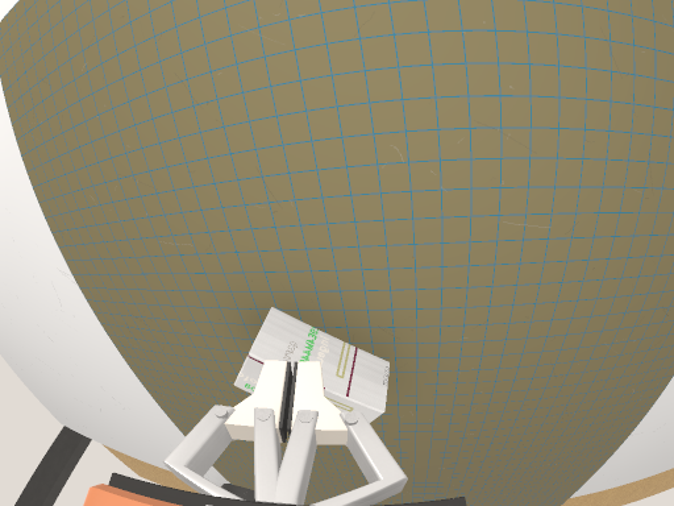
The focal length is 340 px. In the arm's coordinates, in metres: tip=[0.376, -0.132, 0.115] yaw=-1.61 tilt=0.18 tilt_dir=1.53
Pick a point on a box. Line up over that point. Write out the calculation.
Box: pixel (340, 360)
Going straight down, the gripper lands at: (315, 307)
Gap right in the image ≈ 0.014 m
Gap up in the image ≈ -0.020 m
Image right, in the arm's axes = (cos(yaw), sin(yaw)) = (cos(-1.61), sin(-1.61)) = (-0.039, -0.999)
Image up, in the arm's axes = (-sin(yaw), cos(yaw)) = (0.999, -0.039)
Move = gap right × image right + gap up × image up = 0.014 × (-0.039, -0.999) + (-0.020) × (0.999, -0.039) = (-0.021, -0.013) m
Target = tip + move = (0.376, -0.132) + (-0.021, -0.013) = (0.355, -0.145) m
Distance to move = √((-0.021)² + (-0.013)²) = 0.025 m
Lined up before moving (within 0.02 m)? 0.025 ≥ 0.02, so no
